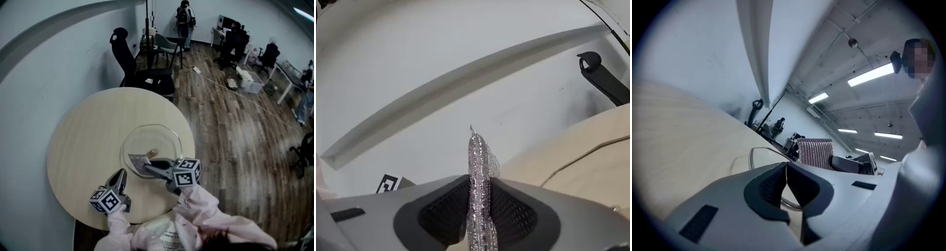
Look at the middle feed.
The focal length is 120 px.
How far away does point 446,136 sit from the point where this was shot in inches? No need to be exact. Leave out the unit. 35
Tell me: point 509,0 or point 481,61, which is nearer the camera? point 481,61
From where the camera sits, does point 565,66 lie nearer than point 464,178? Nope
